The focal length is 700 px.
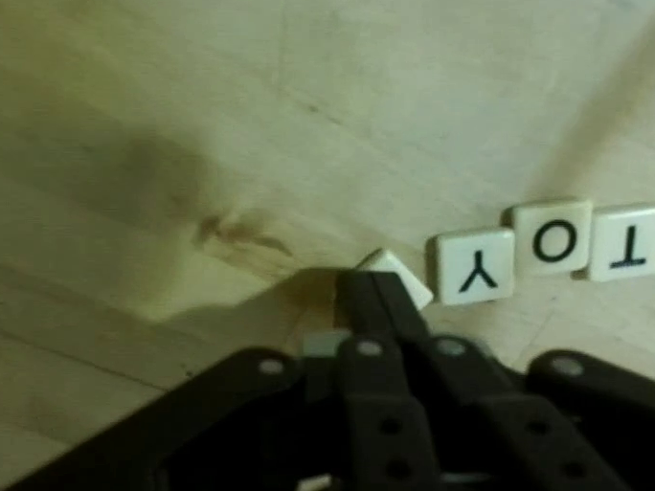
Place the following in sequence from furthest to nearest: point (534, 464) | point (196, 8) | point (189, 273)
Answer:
point (189, 273) → point (196, 8) → point (534, 464)

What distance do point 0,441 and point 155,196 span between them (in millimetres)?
86

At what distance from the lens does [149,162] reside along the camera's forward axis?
0.529 feet

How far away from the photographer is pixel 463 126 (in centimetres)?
17.0

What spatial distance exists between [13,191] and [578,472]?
131 millimetres

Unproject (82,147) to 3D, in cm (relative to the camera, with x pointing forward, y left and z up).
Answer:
(15.7, 5.7, 2.3)

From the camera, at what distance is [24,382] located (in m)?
0.180

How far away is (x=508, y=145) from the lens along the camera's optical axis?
0.568 ft

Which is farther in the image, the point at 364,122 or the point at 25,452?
the point at 25,452

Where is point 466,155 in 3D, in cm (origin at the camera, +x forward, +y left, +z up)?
(17.3, -3.2, 2.1)

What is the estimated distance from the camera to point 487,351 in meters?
0.133

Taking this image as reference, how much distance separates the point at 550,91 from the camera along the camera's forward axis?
16.9cm

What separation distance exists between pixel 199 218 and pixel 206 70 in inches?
1.41

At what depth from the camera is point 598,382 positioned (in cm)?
12.2

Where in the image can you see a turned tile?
[411, 281]

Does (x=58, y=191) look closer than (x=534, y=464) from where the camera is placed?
No

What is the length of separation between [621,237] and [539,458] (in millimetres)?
104

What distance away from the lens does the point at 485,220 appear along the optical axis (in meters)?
0.181
